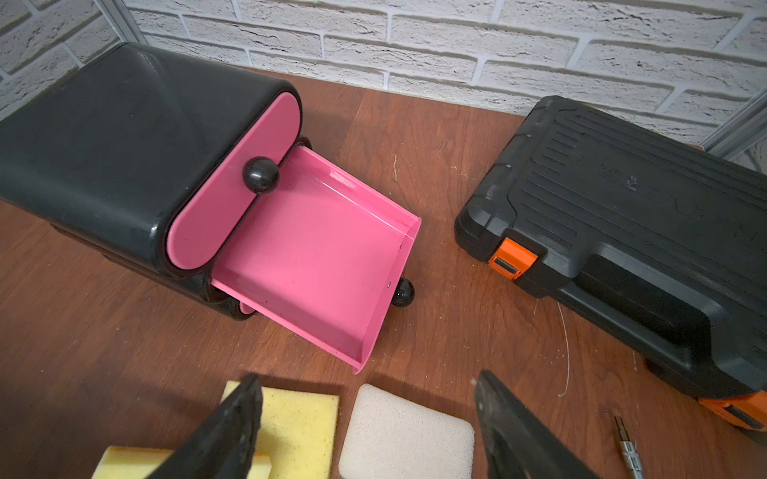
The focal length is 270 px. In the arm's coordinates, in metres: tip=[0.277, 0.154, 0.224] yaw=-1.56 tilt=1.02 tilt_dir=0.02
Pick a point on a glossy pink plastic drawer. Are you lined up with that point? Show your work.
Glossy pink plastic drawer: pixel (324, 248)
Where the gripper would land if lowered straight down: (372, 406)
Gap right in the image ≈ -0.055 m
Gap up in the image ≈ 0.142 m
Image right, in the arm's axes = (cos(yaw), sin(yaw)) = (cos(-1.56), sin(-1.56)) = (0.011, -1.000)
Image up, in the arm's axes = (-sin(yaw), cos(yaw)) = (1.000, 0.011)
Move = gap right × image right + gap up × image up = -0.055 × (0.011, -1.000) + 0.142 × (1.000, 0.011) = (0.141, 0.057) m
Target = tip + move = (0.277, 0.154) + (0.141, 0.057) = (0.418, 0.211) m
Distance to move = √(0.141² + 0.057²) = 0.152 m
Lined up (within 0.02 m)? 0.152 ≥ 0.02, so no
